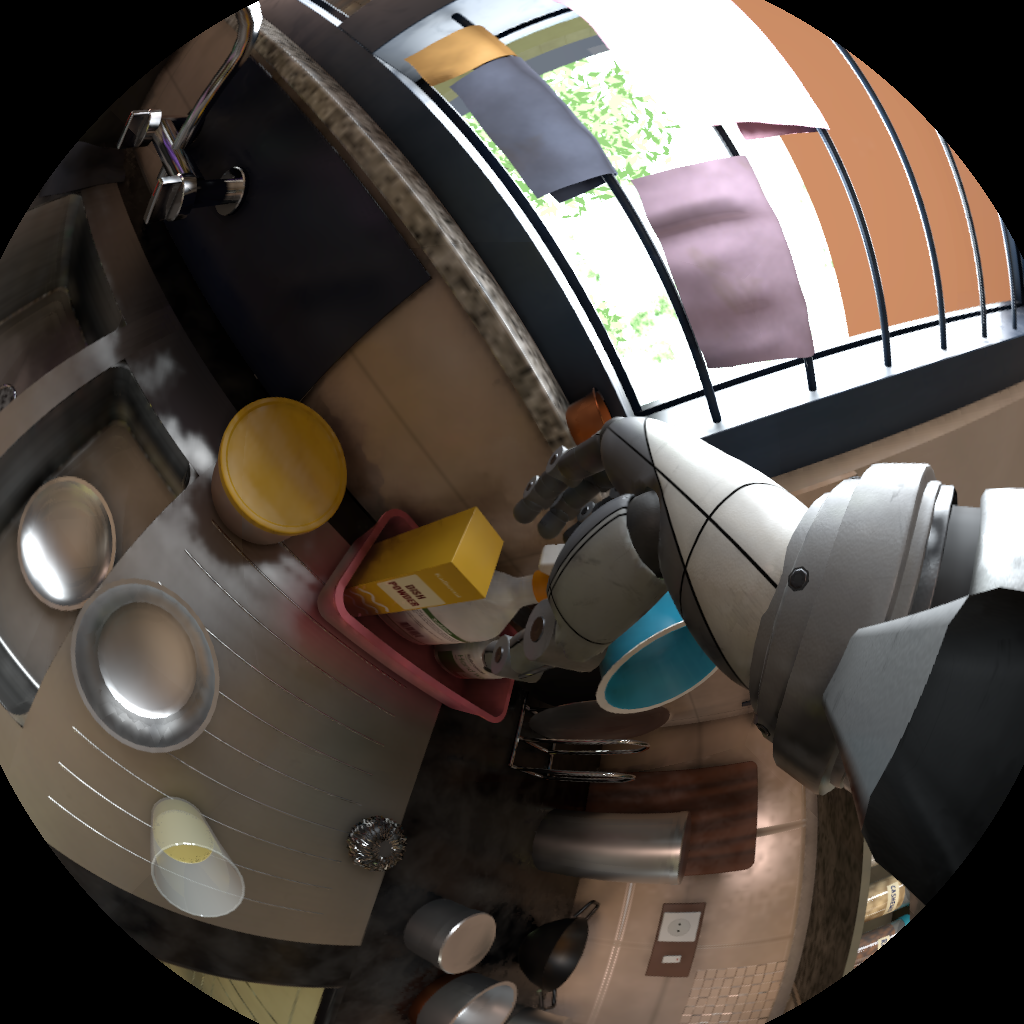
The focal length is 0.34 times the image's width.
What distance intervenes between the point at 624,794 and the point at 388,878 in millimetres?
618

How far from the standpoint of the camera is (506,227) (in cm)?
20.9

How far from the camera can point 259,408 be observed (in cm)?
23.4

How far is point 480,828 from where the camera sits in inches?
14.24

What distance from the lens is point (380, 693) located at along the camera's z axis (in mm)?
337

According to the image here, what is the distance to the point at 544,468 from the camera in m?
0.310

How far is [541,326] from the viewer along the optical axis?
0.859 feet

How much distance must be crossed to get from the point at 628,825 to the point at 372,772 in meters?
0.459

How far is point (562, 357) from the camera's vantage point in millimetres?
276

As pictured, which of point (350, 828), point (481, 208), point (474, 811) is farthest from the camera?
point (474, 811)

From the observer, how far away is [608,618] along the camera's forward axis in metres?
0.089

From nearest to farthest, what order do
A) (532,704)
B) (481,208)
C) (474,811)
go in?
(481,208)
(474,811)
(532,704)

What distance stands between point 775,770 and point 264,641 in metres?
0.997

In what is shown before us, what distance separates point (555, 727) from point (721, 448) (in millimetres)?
538

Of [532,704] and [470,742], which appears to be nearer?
[470,742]

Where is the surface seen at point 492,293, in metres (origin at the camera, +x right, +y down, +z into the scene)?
(-0.015, -0.163, 0.222)

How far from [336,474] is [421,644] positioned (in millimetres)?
233

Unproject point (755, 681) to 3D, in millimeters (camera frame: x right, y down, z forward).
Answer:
(45, 31, 47)

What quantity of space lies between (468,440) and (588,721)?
1.661 ft

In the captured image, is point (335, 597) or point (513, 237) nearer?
point (513, 237)

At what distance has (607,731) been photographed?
1.792 ft

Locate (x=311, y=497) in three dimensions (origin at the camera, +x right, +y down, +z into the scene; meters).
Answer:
(-0.176, -0.013, 0.267)

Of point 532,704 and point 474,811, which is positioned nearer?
point 474,811
